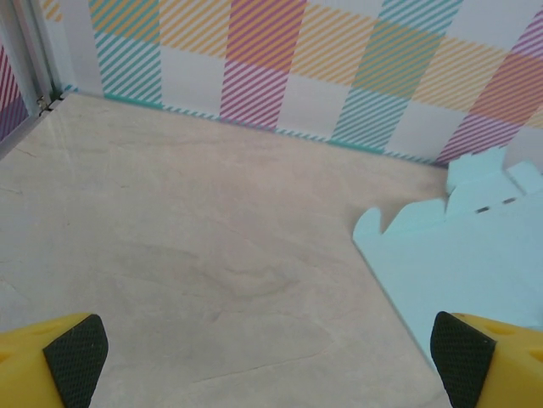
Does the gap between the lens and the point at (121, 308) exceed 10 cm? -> yep
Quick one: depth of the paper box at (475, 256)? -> 38.8 cm
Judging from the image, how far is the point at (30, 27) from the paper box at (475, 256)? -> 61.3 cm
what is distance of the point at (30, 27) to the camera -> 41.5 cm
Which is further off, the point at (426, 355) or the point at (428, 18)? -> the point at (428, 18)
